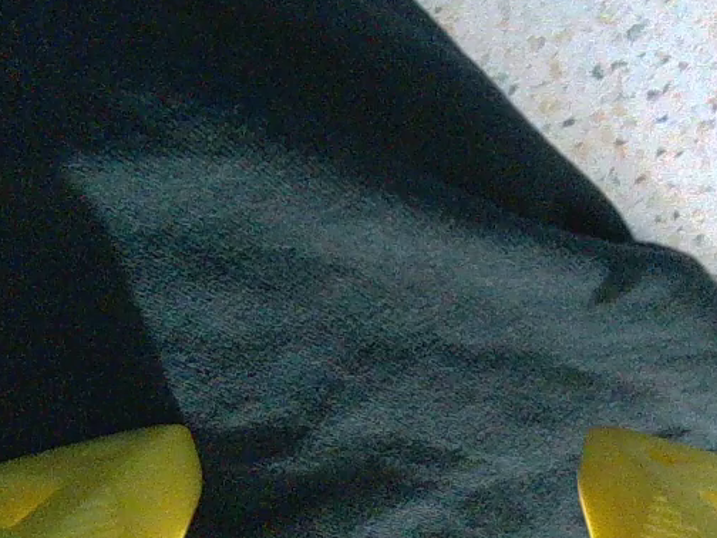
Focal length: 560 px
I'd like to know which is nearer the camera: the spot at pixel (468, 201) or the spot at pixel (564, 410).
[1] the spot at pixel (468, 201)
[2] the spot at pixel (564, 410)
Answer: 1
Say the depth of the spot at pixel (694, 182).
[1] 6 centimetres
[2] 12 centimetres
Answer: 2
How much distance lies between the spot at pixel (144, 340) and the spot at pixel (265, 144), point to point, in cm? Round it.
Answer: 4 centimetres
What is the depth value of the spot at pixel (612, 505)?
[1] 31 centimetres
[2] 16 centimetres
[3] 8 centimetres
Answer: 3
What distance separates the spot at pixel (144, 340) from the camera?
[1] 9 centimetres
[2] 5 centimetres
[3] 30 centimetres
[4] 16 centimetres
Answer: 1
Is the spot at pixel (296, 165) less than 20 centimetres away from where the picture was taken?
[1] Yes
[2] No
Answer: 1
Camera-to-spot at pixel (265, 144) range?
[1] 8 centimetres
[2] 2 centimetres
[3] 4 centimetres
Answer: 1
